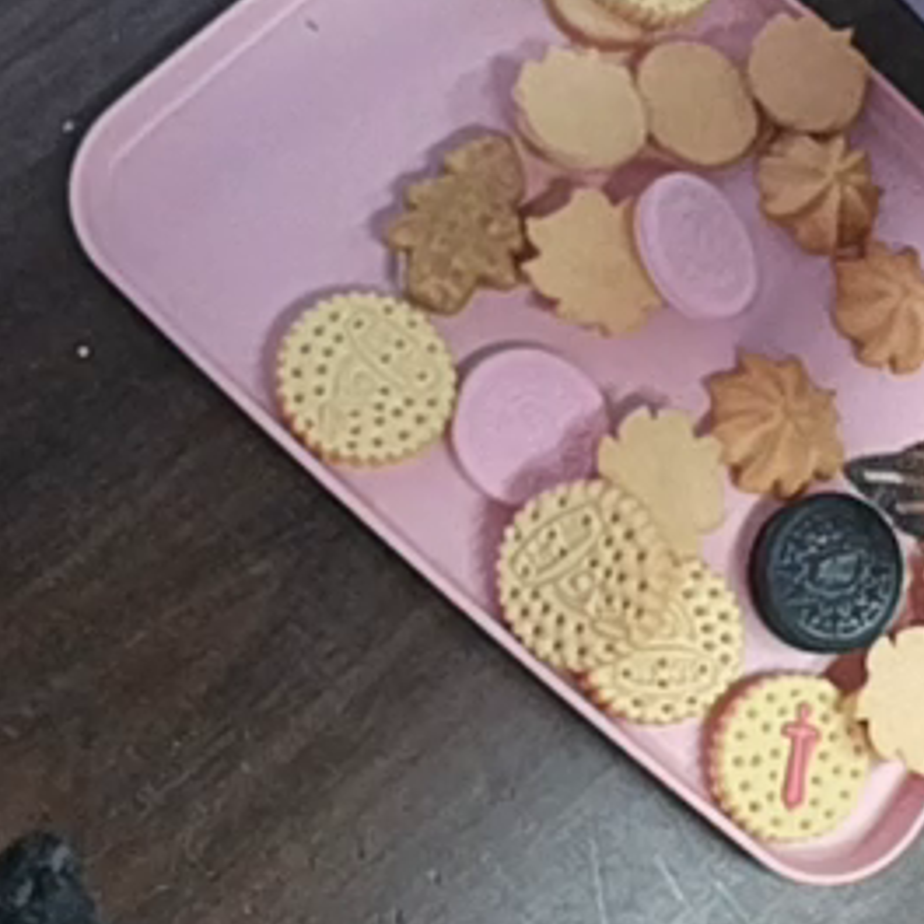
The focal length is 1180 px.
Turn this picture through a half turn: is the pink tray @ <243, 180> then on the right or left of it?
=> right
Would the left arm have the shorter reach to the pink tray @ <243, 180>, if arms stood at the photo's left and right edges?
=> yes
